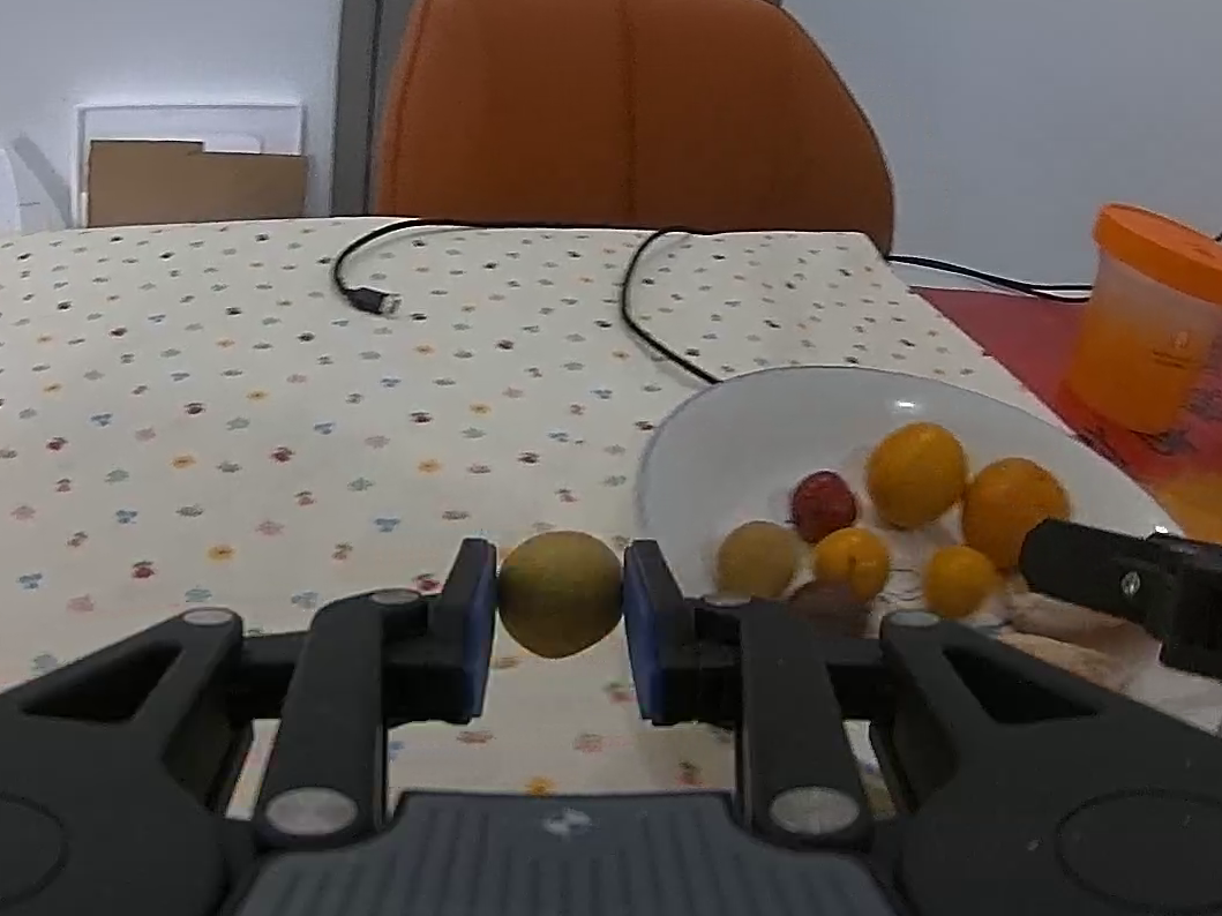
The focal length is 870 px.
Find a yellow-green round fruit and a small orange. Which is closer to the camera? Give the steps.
Yellow-green round fruit: pixel (557, 584), depth ≈ 14.0 cm
Small orange: pixel (852, 557), depth ≈ 24.4 cm
Comparison: 14.0 < 24.4
Answer: yellow-green round fruit
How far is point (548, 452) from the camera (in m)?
0.318
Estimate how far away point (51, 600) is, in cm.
21.7
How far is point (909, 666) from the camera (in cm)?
8.4
